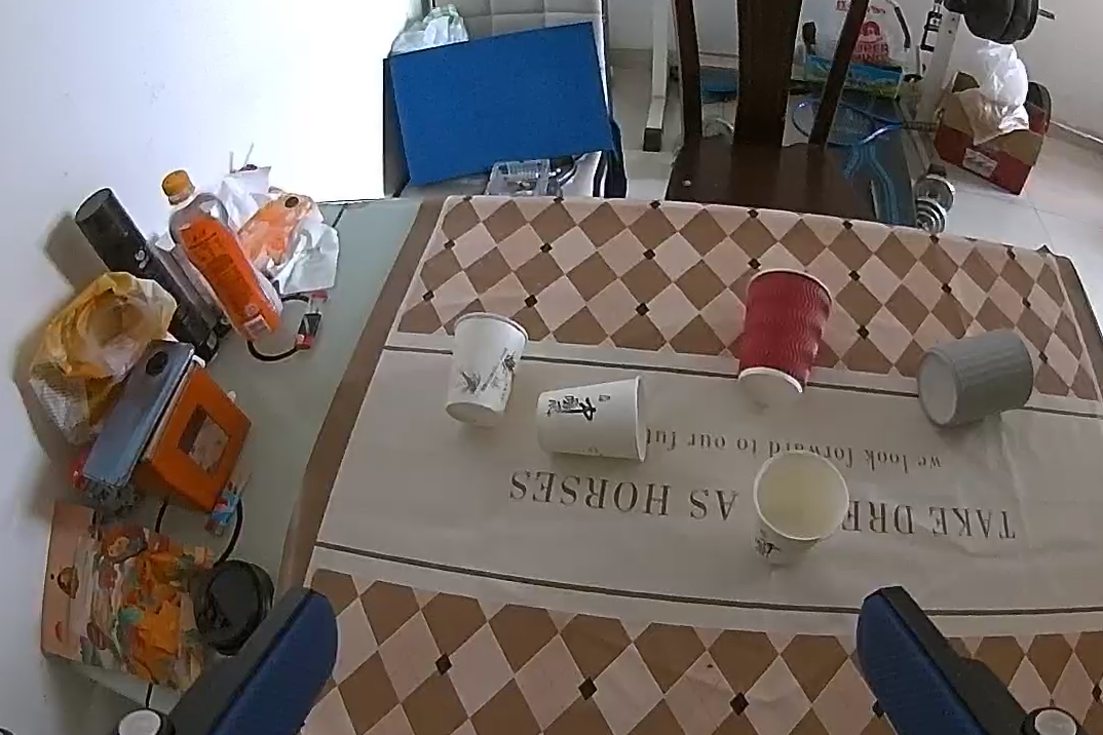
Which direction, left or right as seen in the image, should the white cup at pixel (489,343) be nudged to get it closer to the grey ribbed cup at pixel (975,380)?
Right
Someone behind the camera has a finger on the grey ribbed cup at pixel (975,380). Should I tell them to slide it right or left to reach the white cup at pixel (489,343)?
Left
